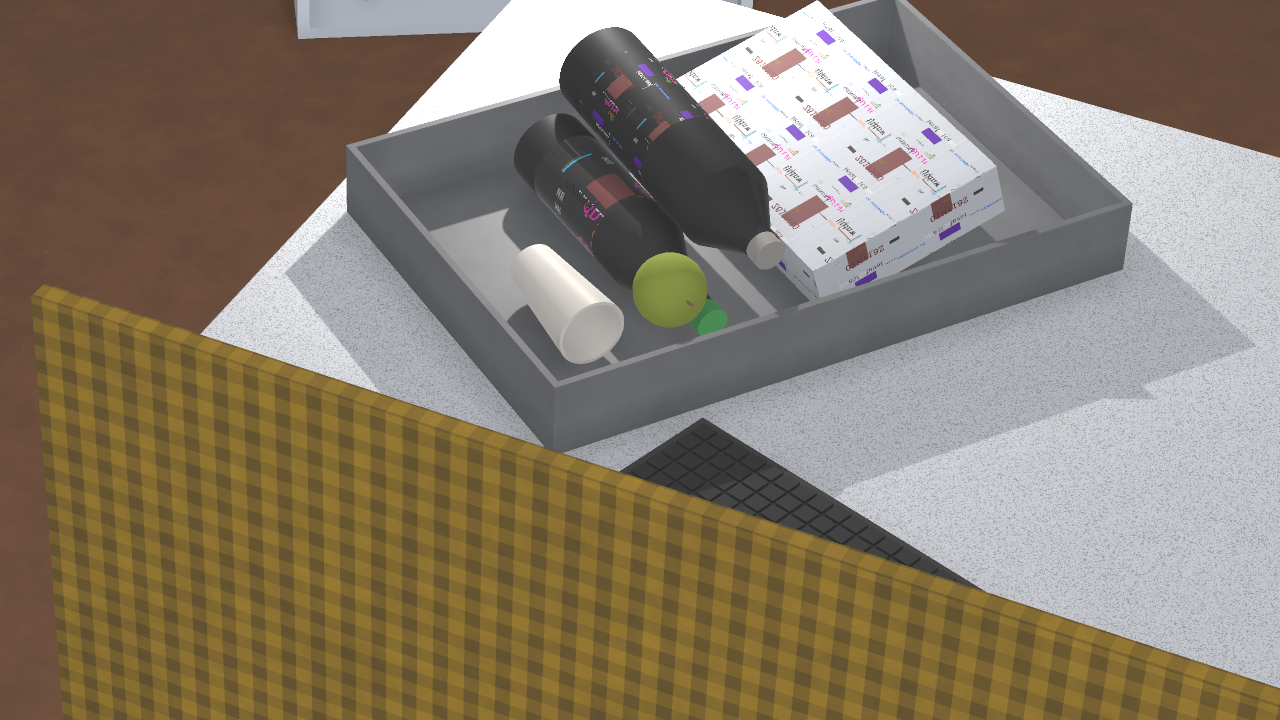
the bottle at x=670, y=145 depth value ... 3.32 m
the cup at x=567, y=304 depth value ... 3.25 m
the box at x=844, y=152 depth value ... 3.40 m
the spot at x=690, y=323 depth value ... 3.27 m
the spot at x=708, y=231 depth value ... 3.29 m
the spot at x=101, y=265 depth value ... 4.74 m
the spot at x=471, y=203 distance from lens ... 3.46 m
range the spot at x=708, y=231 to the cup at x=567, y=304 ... 0.15 m
